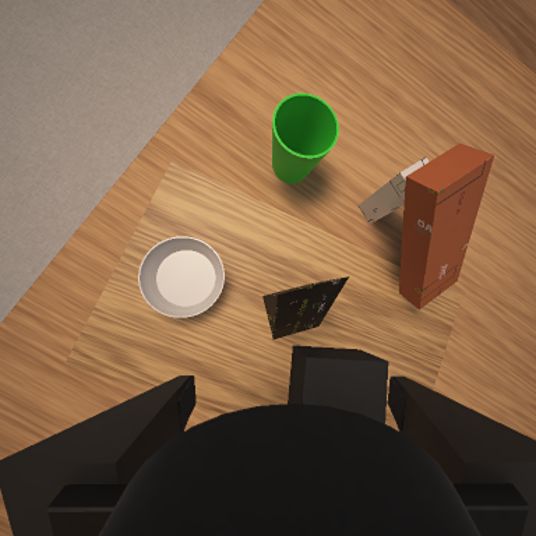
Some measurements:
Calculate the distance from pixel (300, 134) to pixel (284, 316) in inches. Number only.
10.4

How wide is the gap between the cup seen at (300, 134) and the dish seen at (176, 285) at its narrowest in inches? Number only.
5.7

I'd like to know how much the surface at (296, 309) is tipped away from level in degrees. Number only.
69

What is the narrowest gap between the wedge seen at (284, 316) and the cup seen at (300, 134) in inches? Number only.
5.7

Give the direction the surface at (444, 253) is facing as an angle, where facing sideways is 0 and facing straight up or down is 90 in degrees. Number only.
42

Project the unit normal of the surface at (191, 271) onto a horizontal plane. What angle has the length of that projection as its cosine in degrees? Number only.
90

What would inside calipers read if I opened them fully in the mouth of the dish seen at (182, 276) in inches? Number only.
4.0

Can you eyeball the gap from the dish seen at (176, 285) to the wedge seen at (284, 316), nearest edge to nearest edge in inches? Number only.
2.2

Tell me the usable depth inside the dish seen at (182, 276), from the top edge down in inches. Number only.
1.2

